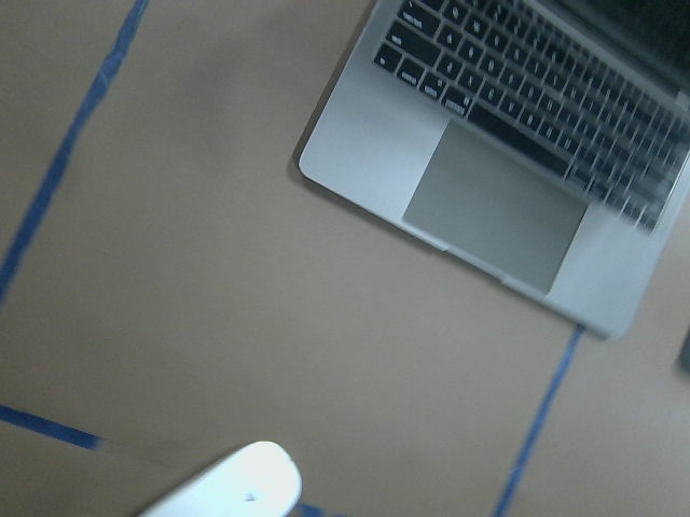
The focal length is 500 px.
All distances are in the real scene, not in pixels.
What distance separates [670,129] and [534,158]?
0.135m

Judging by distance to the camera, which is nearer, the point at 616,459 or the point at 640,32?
the point at 640,32

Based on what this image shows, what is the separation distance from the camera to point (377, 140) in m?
0.360

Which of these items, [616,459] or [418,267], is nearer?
[418,267]

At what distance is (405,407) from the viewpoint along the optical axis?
38.2 centimetres

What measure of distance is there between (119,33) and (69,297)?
17.0cm

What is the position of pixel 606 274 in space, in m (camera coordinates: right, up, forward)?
(0.217, -0.011, 0.417)

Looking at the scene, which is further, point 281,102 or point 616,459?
point 616,459

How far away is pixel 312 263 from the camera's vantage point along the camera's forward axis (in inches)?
14.01

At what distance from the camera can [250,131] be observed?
1.113 feet

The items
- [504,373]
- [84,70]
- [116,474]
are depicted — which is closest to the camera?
[84,70]

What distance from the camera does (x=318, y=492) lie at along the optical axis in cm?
37.0

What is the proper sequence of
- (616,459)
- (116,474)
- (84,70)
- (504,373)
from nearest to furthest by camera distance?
(84,70)
(116,474)
(504,373)
(616,459)

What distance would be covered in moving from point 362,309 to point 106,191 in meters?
0.190

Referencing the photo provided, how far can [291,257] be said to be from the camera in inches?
13.86

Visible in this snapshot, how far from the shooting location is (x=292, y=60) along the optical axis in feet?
1.125

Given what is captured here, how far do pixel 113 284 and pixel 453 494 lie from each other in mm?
299

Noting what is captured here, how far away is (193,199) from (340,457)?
21.4 centimetres

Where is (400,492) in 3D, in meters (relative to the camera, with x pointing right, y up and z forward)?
(0.042, -0.178, 0.386)

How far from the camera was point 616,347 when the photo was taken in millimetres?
426

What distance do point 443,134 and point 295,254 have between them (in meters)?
0.142

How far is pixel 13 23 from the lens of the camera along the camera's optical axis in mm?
300

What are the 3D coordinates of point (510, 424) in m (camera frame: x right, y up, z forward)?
(0.133, -0.132, 0.405)
